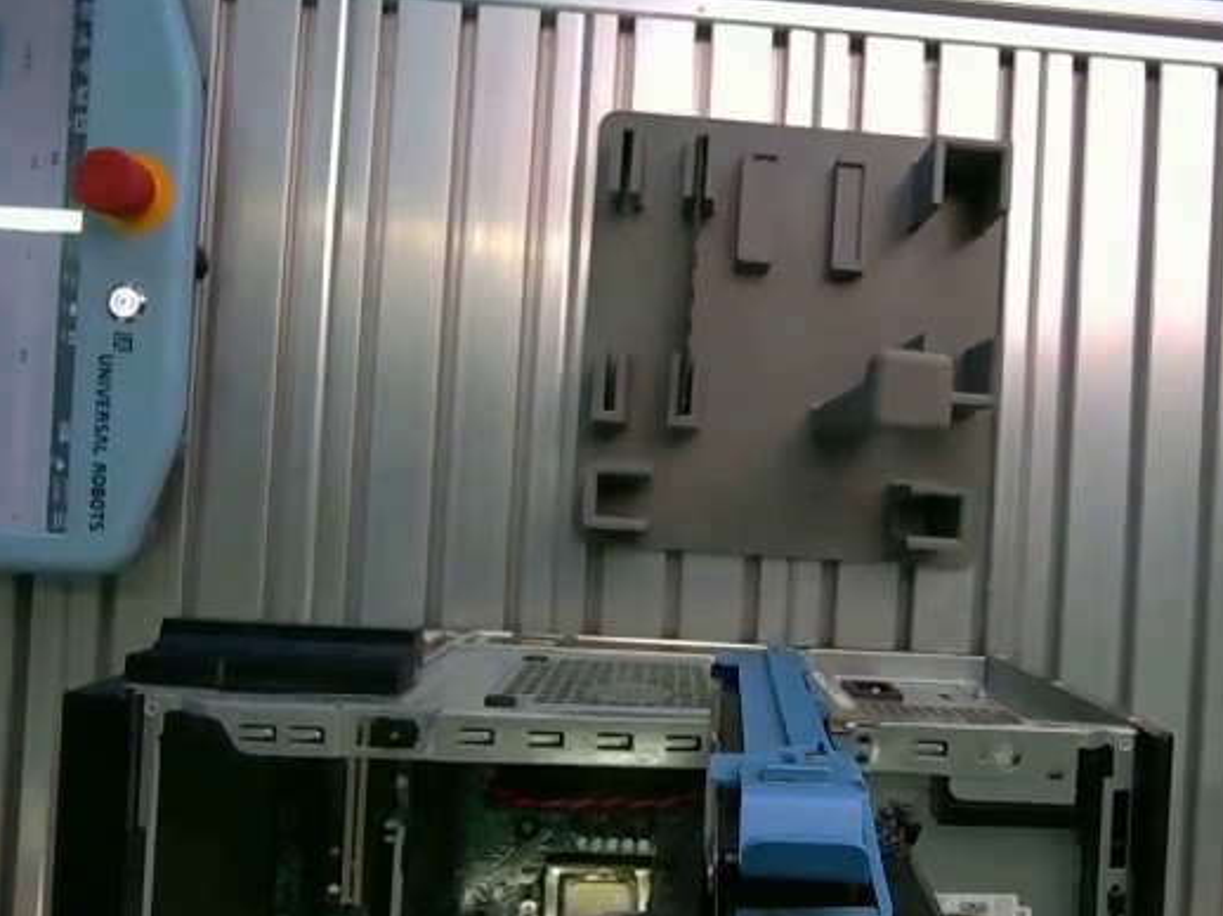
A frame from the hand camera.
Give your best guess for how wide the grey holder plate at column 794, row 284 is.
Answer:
For the grey holder plate at column 794, row 284, the width is 19.9 centimeters.
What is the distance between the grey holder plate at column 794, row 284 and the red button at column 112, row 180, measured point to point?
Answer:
Straight-line distance, the grey holder plate at column 794, row 284 to the red button at column 112, row 180: 30.6 centimeters.
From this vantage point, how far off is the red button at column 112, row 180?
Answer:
The camera sees the red button at column 112, row 180 at a depth of 39.5 centimeters.
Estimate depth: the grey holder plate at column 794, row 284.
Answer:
In camera coordinates, the grey holder plate at column 794, row 284 has a depth of 46.8 centimeters.
